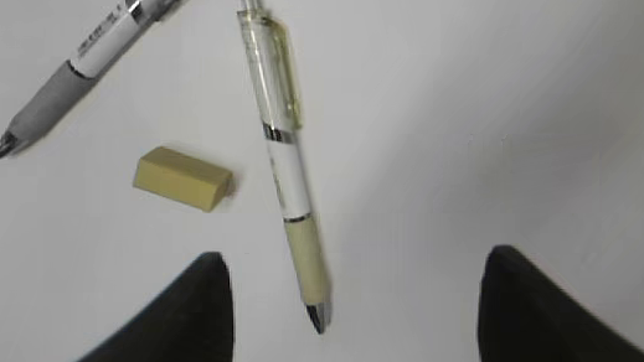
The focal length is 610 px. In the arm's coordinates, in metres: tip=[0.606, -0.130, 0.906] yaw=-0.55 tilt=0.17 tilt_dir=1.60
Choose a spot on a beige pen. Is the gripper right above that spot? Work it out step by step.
Beige pen: at (283, 150)
Where the gripper would land: (380, 143)
Offset right in the picture ≈ -0.038 m
Offset up in the picture ≈ -0.002 m
Picture right, in the arm's axes = (cos(yaw), sin(yaw)) = (cos(-0.55), sin(-0.55)) = (0.853, -0.523)
Picture up, in the arm's axes = (-sin(yaw), cos(yaw)) = (0.523, 0.853)
Move = offset right × picture right + offset up × picture up = -0.038 × (0.853, -0.523) + (-0.002) × (0.523, 0.853) = (-0.033, 0.018) m
Goal = tip + move = (0.606, -0.130) + (-0.033, 0.018) = (0.573, -0.112) m
Length of the move = √((-0.033)² + 0.018²) = 0.038 m
Lined up (within 0.02 m)? 0.038 ≥ 0.02, so no
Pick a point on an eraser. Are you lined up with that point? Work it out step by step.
Eraser: at (184, 176)
Where the gripper would land: (380, 143)
Offset right in the picture ≈ -0.075 m
Offset up in the picture ≈ -0.010 m
Picture right, in the arm's axes = (cos(yaw), sin(yaw)) = (cos(-0.55), sin(-0.55)) = (0.853, -0.523)
Picture up, in the arm's axes = (-sin(yaw), cos(yaw)) = (0.523, 0.853)
Move = offset right × picture right + offset up × picture up = -0.075 × (0.853, -0.523) + (-0.010) × (0.523, 0.853) = (-0.069, 0.031) m
Goal = tip + move = (0.606, -0.130) + (-0.069, 0.031) = (0.537, -0.099) m
Length of the move = √((-0.069)² + 0.031²) = 0.076 m
Lined up (within 0.02 m)? 0.076 ≥ 0.02, so no
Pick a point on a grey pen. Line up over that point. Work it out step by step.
Grey pen: at (119, 26)
Where the gripper would land: (380, 143)
Offset right in the picture ≈ -0.098 m
Offset up in the picture ≈ 0.045 m
Picture right, in the arm's axes = (cos(yaw), sin(yaw)) = (cos(-0.55), sin(-0.55)) = (0.853, -0.523)
Picture up, in the arm's axes = (-sin(yaw), cos(yaw)) = (0.523, 0.853)
Move = offset right × picture right + offset up × picture up = -0.098 × (0.853, -0.523) + 0.045 × (0.523, 0.853) = (-0.060, 0.090) m
Goal = tip + move = (0.606, -0.130) + (-0.060, 0.090) = (0.546, -0.040) m
Length of the move = √((-0.060)² + 0.090²) = 0.108 m
Already lined up (within 0.02 m)? 0.108 ≥ 0.02, so no
